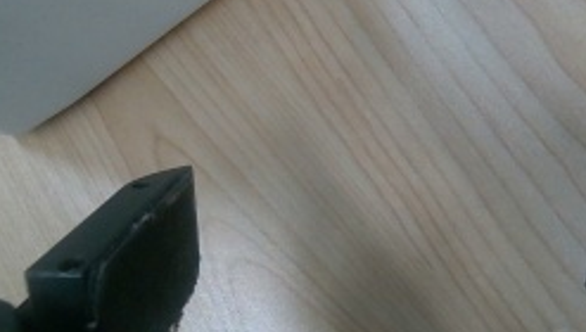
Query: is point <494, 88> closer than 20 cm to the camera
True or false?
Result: True
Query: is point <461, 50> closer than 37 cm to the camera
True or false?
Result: True
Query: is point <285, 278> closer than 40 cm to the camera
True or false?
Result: True
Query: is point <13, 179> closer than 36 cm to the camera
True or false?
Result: True
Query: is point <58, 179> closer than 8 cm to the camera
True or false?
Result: False
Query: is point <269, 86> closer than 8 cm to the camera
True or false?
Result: False
